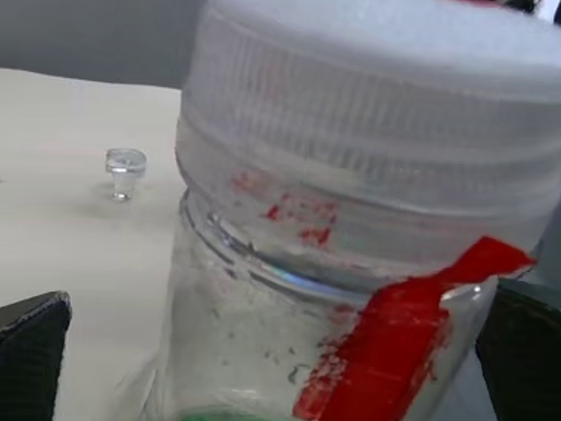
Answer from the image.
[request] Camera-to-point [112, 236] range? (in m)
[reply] about 0.365 meters
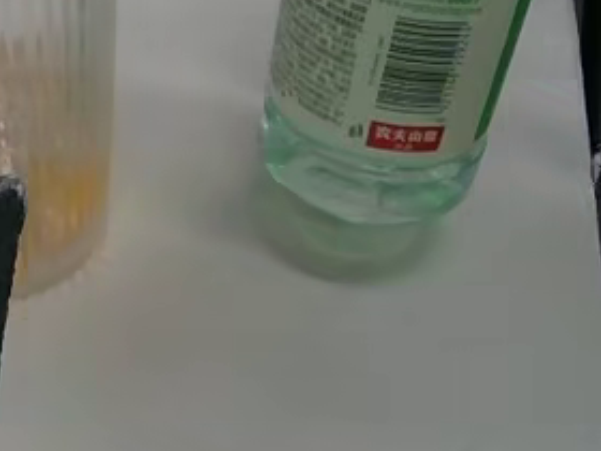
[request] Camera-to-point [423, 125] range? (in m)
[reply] about 0.209 meters
